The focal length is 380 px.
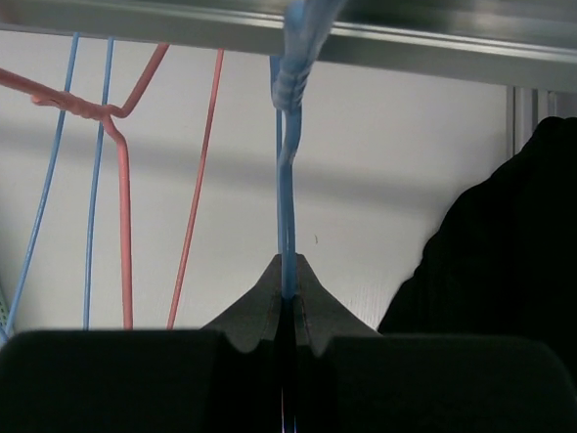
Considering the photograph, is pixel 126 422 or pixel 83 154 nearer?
pixel 126 422

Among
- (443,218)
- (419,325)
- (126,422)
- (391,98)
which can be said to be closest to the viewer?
(126,422)

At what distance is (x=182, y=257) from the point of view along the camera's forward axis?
0.55 m

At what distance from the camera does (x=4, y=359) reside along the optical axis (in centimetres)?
3.3

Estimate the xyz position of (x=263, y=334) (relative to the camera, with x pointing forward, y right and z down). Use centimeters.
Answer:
(7.2, -0.5, 2.2)

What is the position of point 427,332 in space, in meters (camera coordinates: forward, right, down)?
(0.493, 0.182, 0.152)

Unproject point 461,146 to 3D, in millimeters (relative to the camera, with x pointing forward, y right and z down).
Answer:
(564, 258, -105)

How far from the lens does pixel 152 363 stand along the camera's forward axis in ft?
0.11

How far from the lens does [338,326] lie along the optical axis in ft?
0.26

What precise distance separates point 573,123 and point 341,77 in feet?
1.08

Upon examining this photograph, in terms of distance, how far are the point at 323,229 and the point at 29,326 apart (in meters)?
0.44

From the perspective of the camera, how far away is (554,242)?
0.35 m

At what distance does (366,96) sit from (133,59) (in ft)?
1.25

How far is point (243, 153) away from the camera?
0.58m

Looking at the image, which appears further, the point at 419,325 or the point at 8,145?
the point at 8,145

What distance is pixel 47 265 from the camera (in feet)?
1.84

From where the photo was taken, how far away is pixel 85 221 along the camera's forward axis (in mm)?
571

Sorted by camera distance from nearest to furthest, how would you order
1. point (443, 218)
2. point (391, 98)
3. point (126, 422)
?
point (126, 422), point (443, 218), point (391, 98)

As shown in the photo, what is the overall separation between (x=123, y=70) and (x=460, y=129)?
21.16 inches

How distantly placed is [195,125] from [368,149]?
0.27 metres

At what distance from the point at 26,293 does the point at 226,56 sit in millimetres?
470

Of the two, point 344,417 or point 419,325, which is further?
point 419,325

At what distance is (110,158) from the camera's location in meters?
0.59
